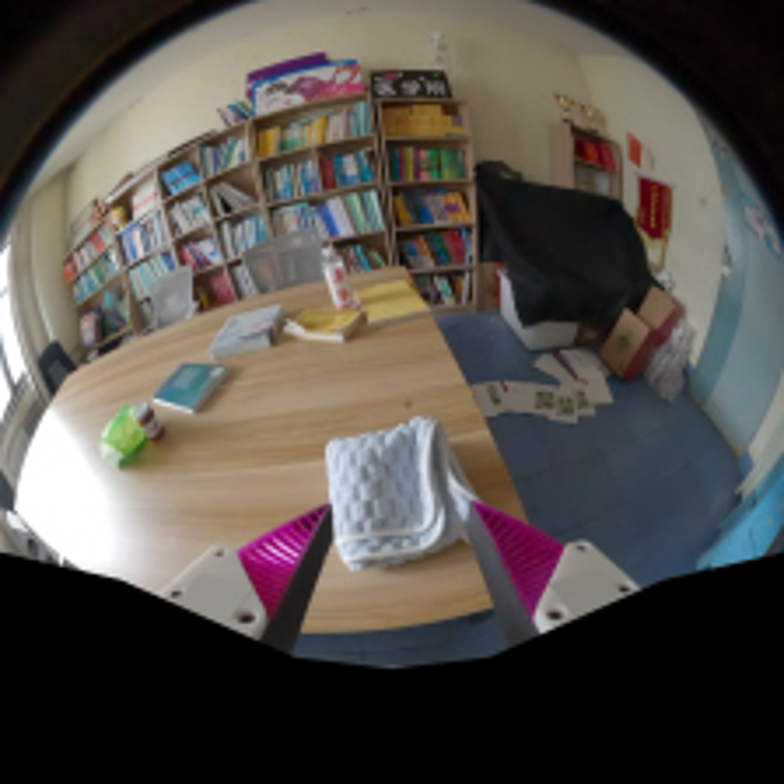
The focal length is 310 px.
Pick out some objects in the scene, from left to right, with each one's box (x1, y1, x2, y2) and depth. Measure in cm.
wooden bookshelf: [77, 94, 396, 336], 153.8 cm
gray chair: [150, 266, 200, 329], 181.8 cm
teal book: [154, 364, 228, 413], 71.3 cm
light blue book: [210, 304, 284, 360], 83.5 cm
yellow book: [284, 308, 368, 343], 85.7 cm
white bottle: [322, 248, 360, 312], 82.7 cm
yellow book: [357, 280, 430, 326], 91.7 cm
wooden bookshelf: [374, 98, 480, 312], 147.1 cm
black cloth cover: [476, 161, 654, 329], 155.7 cm
cardboard box: [602, 308, 654, 382], 140.7 cm

